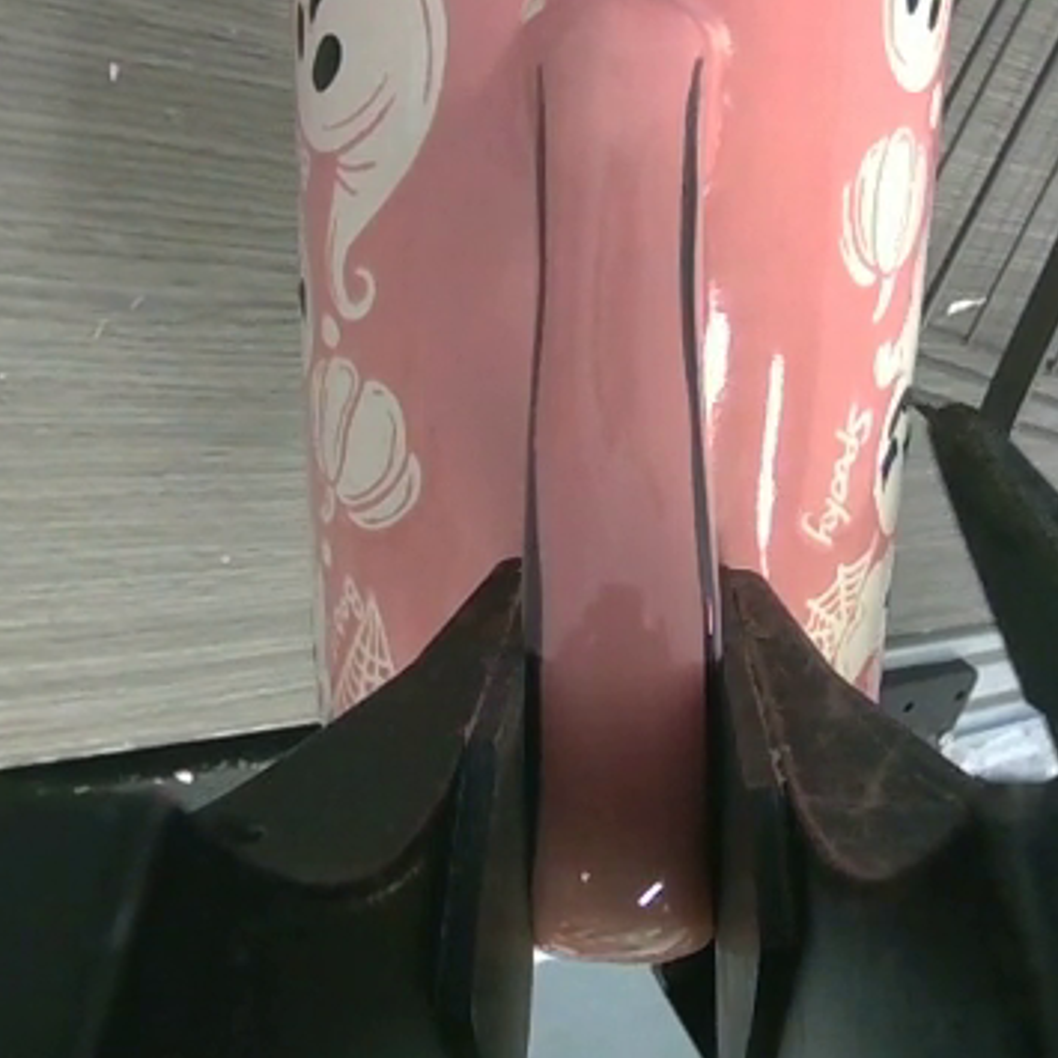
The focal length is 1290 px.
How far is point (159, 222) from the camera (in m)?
0.270
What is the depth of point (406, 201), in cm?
14.1
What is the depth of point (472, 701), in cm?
9.9
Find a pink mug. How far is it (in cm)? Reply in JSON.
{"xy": [618, 37], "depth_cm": 12.5}
